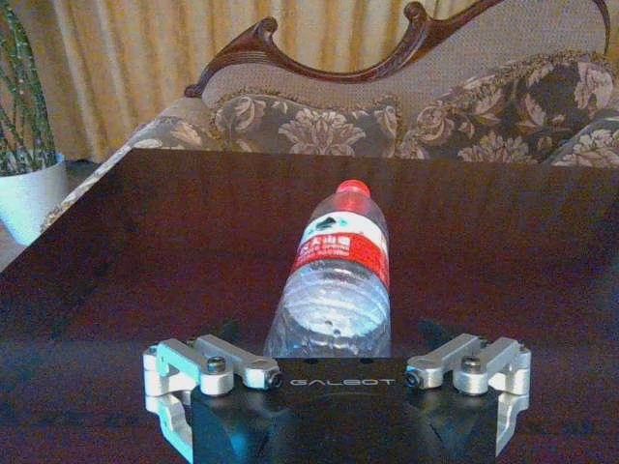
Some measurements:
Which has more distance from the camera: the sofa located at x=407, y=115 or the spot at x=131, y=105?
The spot at x=131, y=105 lies farther out.
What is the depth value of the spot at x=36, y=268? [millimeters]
Depth: 295 millimeters.
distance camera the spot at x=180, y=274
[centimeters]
It's roughly 30.0 centimeters from the lens.
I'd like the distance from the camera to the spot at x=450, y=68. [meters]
1.511 meters, roughly.
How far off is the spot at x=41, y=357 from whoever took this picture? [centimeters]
About 23.0 centimeters.
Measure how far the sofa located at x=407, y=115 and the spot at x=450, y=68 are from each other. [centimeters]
Approximately 26.0 centimeters.
